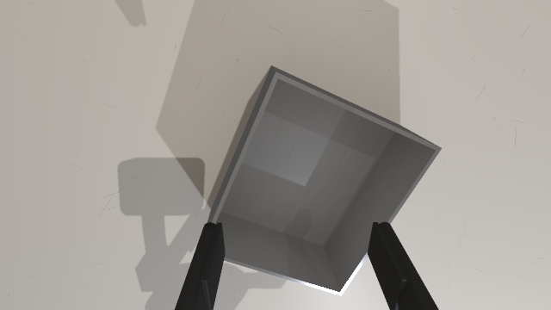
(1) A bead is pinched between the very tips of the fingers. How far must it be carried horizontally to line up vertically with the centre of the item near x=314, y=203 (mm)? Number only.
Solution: 13
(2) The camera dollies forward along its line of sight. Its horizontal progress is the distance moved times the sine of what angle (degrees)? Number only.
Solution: 22
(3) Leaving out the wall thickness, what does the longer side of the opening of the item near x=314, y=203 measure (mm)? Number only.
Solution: 108
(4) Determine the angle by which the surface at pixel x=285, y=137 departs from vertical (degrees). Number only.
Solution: 90
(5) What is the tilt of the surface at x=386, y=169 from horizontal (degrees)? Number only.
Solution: 90
